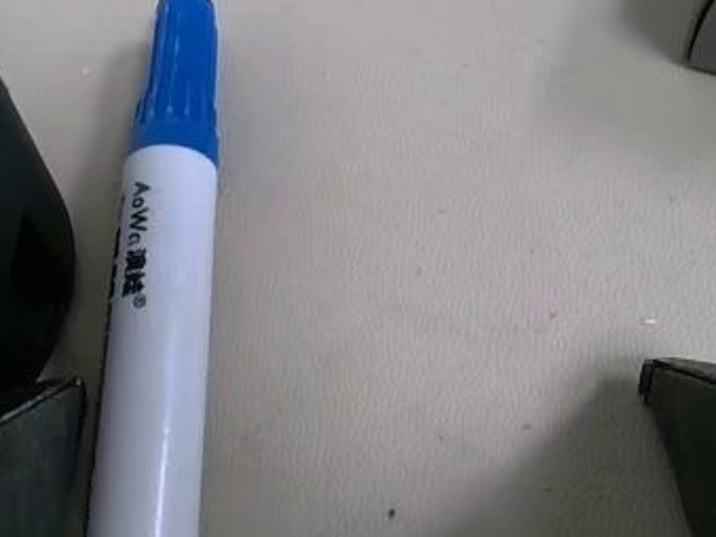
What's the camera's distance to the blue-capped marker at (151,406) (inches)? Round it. 4 inches
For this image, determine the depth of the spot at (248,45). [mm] 133 millimetres
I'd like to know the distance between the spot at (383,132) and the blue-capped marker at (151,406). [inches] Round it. 2 inches
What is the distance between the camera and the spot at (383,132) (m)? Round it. 0.13 metres
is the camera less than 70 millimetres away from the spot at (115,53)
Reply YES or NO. NO
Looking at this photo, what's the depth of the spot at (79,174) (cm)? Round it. 12 centimetres
